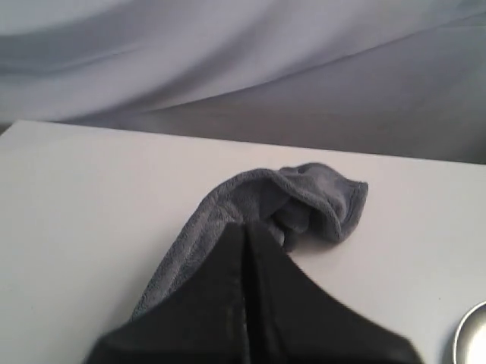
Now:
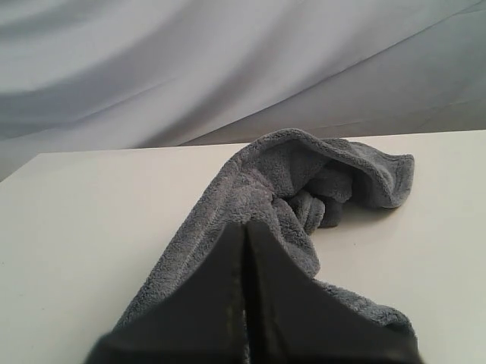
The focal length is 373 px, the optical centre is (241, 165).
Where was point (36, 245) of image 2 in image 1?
[24, 234]
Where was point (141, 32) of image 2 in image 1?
out of view
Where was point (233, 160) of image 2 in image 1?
[211, 195]
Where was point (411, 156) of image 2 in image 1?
[366, 185]
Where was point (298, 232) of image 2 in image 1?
hidden
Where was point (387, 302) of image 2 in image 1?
hidden
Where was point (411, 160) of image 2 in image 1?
[365, 189]
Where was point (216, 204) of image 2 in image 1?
[192, 240]
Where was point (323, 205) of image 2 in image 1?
[282, 235]
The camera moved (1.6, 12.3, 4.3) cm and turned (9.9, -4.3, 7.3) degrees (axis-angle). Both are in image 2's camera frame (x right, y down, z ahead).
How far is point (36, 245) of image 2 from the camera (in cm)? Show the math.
In image 1: (24, 234)
Lens distortion: small
Corrected for the turn = (24, 234) rotated by (-9.9, 4.3, -7.3) degrees = (64, 325)
Shift in y = 325 - 245 = 80 px
Pixels from centre = 325 - 165 = 160 px
Depth = (focal length · move down - pixels from centre · move ahead) / shift = (373 · 12.3 - 160 · 4.3) / 80 = (4587.9 - 688) / 80 = 3899.9 / 80 = 48.7 cm
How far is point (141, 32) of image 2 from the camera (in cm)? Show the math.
In image 1: out of view, so can't triangulate
Depth by eye ≈ 101.7 cm
